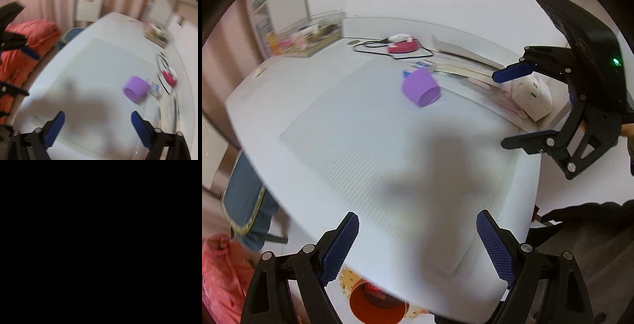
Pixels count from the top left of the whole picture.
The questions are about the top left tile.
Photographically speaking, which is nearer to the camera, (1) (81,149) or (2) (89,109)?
(1) (81,149)

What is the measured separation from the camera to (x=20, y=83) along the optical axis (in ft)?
2.70

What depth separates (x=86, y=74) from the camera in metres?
0.29

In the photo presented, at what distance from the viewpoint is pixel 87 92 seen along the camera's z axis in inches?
10.03

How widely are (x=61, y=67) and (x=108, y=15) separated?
0.81 meters

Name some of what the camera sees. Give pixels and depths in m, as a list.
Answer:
- ribbed white mat [104, 63]: 0.327 m

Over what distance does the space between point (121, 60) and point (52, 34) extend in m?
1.23

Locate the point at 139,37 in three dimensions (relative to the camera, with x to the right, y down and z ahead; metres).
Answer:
(0.286, -0.312, 0.531)

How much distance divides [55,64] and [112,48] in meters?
0.26

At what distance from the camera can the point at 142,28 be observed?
0.69m

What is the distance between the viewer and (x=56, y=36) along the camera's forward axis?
1.18 meters

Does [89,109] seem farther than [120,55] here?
No

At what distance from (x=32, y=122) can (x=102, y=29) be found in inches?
23.05

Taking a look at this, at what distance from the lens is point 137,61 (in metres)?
0.37

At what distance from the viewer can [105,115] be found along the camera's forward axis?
0.22 m

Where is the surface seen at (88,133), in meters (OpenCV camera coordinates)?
(-0.027, 0.135, 0.191)

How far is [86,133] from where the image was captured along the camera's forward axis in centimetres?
19.1
